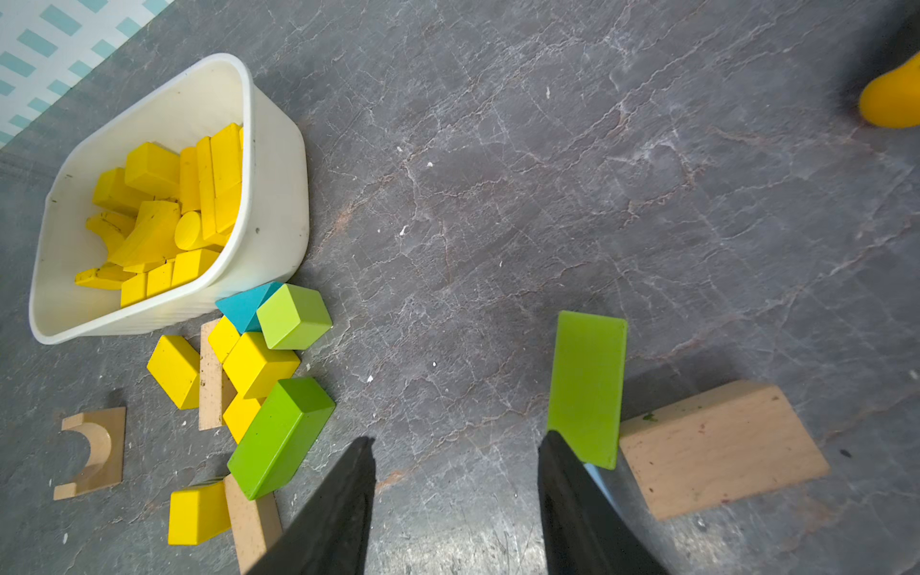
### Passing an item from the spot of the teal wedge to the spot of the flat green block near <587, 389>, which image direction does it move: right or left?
right

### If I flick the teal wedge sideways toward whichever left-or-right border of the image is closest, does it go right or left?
left

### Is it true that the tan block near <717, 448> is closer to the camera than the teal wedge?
yes

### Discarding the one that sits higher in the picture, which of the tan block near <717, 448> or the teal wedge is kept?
the tan block

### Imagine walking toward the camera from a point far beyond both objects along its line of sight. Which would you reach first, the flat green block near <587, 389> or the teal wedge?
the teal wedge

